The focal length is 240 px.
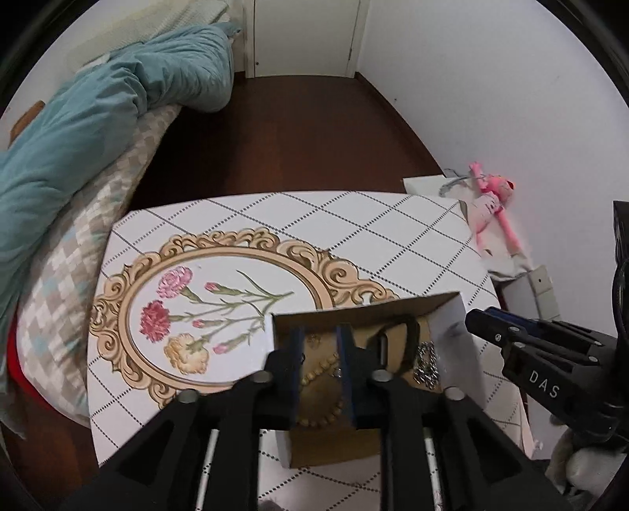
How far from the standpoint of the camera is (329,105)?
4.287ft

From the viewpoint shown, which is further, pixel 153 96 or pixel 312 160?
pixel 312 160

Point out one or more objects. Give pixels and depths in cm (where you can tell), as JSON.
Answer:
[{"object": "table", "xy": [354, 236], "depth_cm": 29.9}, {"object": "silver chain", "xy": [427, 365]}, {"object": "black watch", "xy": [393, 338]}, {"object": "teal duvet", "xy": [98, 129]}, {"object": "wooden bead bracelet", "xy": [319, 371]}, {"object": "small open cardboard box", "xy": [366, 310], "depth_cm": 19.6}]

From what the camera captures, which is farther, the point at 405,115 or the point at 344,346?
the point at 405,115

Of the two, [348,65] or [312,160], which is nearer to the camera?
[312,160]

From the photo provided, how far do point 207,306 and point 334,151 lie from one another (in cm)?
104.0

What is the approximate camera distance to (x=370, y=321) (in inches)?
9.10

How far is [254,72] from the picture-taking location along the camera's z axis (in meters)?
1.475

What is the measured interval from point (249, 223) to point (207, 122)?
1.278 m

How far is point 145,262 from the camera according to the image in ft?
0.829

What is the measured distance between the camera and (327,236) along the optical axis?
295 millimetres

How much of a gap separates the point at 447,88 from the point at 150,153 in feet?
3.782

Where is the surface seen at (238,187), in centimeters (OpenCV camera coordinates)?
(-32.1, -32.4, 90.9)

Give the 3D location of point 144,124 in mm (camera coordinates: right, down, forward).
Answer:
(-428, -356, 403)

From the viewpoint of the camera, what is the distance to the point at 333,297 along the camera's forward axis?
260 mm

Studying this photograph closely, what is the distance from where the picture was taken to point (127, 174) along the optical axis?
13.32 inches

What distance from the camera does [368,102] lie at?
139.8cm

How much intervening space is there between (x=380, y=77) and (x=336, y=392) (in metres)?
1.881
